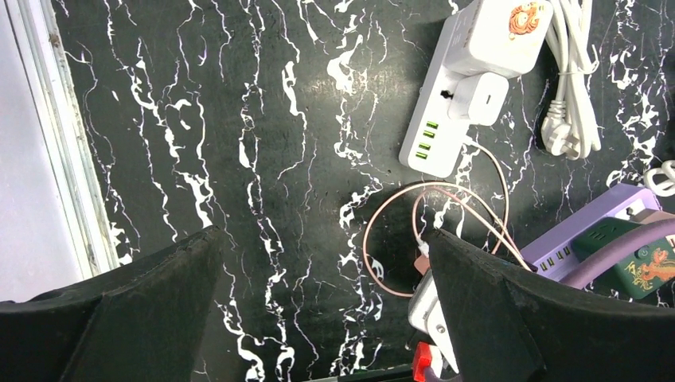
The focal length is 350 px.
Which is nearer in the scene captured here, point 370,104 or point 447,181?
point 370,104

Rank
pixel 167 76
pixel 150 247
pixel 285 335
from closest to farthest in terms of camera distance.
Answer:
pixel 167 76
pixel 150 247
pixel 285 335

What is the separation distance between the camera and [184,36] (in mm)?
325

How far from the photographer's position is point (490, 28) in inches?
10.40

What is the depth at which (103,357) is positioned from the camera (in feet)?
0.234

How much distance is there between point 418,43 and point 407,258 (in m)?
0.232

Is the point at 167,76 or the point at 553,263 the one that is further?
the point at 553,263

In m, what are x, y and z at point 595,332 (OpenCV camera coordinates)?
(0.044, 0.023, 0.057)

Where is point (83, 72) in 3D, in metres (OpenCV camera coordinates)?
(-0.236, -0.116, 0.323)

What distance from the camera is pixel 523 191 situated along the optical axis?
1.292ft

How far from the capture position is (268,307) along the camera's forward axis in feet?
1.293

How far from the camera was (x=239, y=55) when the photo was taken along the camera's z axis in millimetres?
334

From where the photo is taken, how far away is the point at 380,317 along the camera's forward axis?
411mm

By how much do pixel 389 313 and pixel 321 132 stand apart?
0.229 meters

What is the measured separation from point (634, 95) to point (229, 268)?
1.616 feet

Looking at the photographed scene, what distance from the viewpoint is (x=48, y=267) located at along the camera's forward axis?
1.151 ft

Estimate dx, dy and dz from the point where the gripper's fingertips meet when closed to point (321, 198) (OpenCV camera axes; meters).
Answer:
(-0.008, -0.013, 0.223)

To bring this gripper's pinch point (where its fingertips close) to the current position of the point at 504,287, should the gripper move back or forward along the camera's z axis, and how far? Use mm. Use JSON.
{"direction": "back", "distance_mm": 63}

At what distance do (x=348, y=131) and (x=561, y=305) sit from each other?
307mm

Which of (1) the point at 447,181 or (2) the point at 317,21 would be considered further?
(1) the point at 447,181

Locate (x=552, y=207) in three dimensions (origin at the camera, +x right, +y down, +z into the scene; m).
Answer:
(0.260, 0.015, 0.402)

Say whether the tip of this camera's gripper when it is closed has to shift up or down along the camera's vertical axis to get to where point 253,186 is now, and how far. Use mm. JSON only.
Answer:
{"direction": "up", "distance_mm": 26}

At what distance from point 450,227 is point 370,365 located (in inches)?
7.79

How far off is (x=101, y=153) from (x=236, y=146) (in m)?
0.133

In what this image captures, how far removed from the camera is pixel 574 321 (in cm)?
6.2

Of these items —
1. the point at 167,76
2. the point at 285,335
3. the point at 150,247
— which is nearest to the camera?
the point at 167,76

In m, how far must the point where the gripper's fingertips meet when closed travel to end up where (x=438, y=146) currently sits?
0.230
